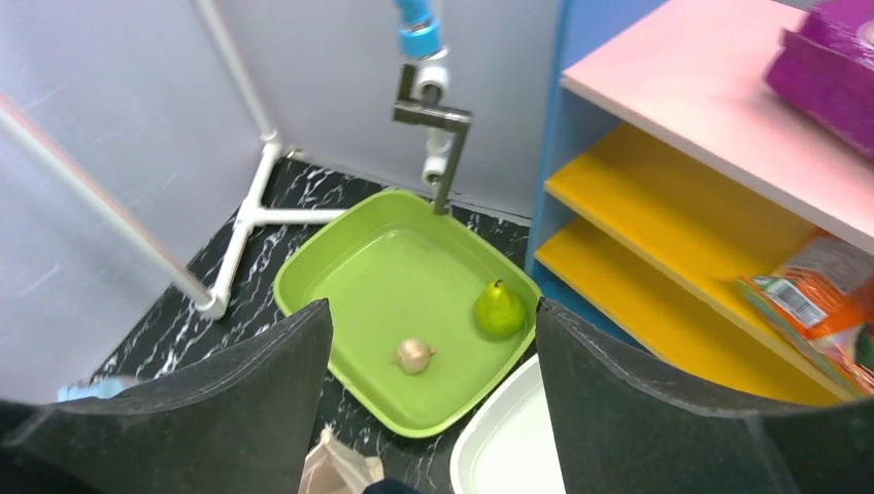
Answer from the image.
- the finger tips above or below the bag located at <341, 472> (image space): above
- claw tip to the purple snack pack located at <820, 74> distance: 0.304 meters
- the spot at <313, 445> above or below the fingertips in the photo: below
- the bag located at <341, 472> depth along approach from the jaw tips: 0.014 meters
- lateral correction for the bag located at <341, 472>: left
